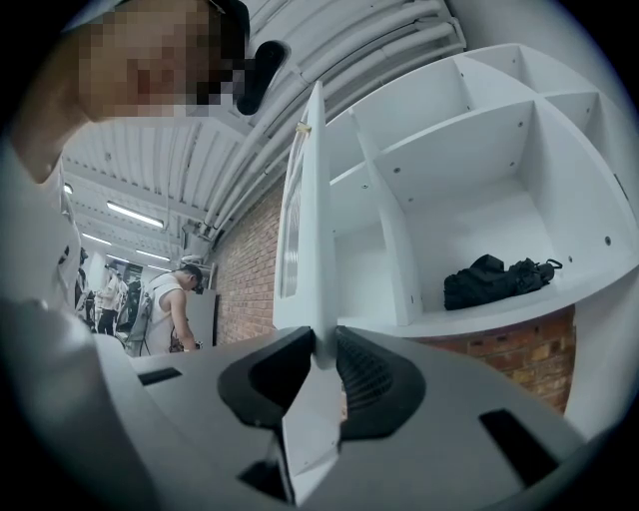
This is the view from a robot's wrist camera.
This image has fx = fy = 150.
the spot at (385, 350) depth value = 2.7 inches
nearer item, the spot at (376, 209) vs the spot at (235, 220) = The spot at (376, 209)
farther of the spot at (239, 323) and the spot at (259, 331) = The spot at (239, 323)
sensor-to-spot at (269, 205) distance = 55.6 inches
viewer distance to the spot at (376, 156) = 10.6 inches
